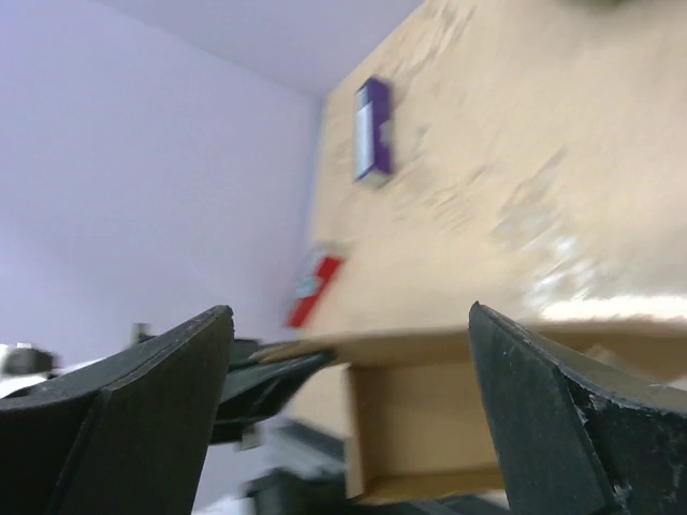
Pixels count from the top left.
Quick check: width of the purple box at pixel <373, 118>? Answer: about 5.6 centimetres
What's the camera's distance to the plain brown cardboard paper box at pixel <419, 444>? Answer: about 33.9 centimetres
